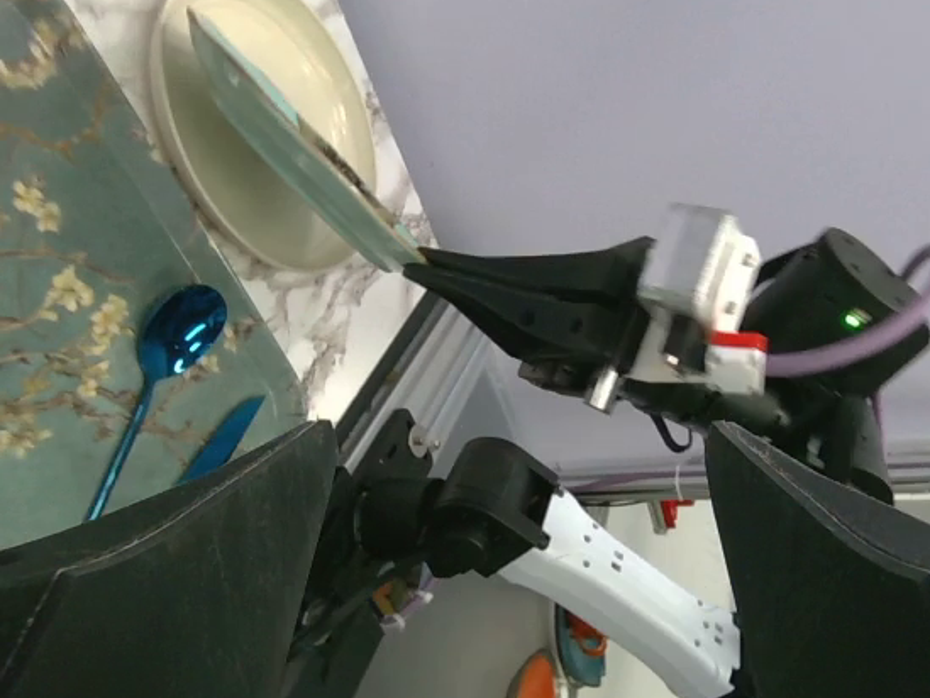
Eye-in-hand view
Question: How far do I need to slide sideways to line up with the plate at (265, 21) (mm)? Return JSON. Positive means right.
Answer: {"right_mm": -186}

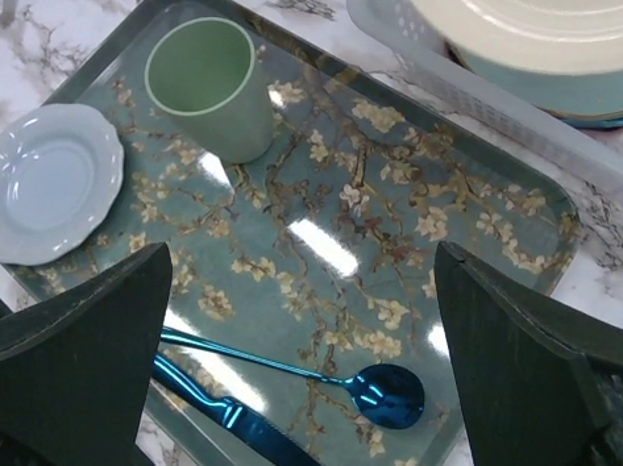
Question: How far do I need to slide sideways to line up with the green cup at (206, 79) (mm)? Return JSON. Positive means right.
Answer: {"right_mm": -82}

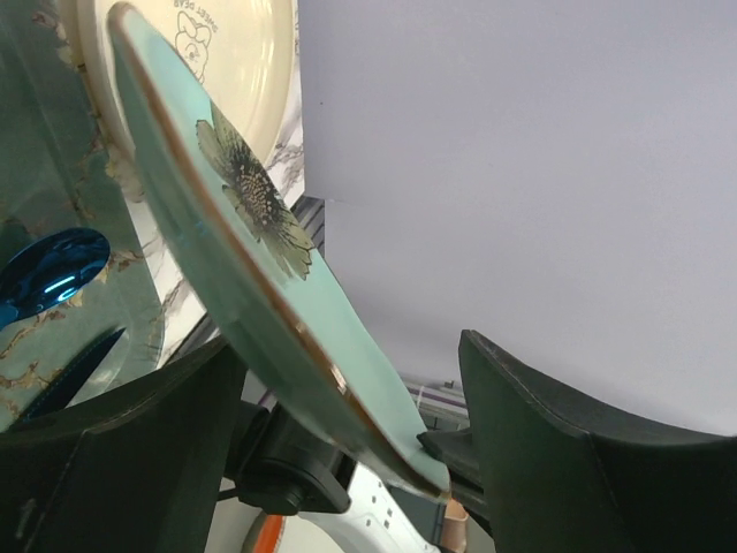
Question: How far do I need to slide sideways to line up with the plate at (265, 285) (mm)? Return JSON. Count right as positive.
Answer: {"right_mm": -15}

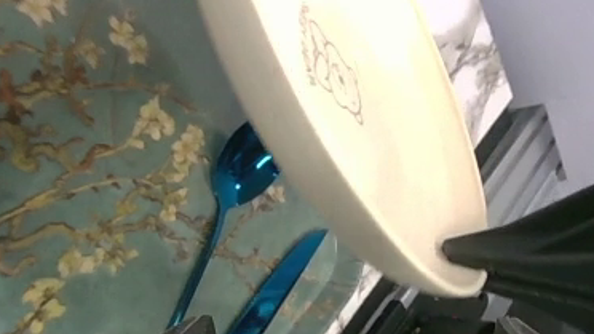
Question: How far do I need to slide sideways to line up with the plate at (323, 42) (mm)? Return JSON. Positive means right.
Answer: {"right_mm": -14}

